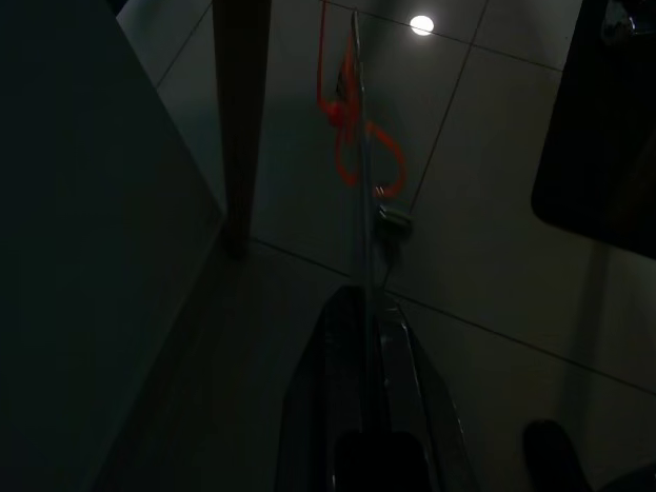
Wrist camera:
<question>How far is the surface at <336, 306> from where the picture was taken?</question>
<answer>Approx. 3.5in</answer>
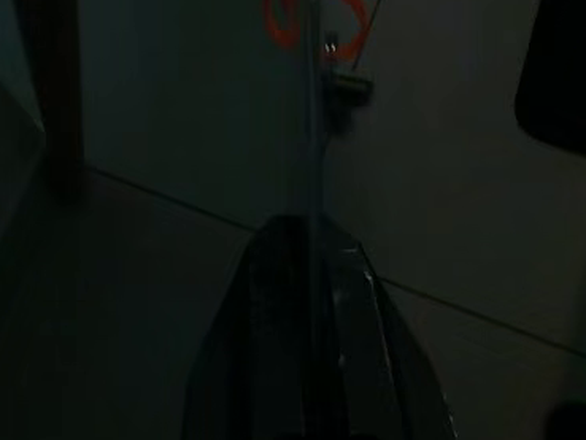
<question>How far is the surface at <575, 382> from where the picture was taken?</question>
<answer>Approx. 28.2in</answer>
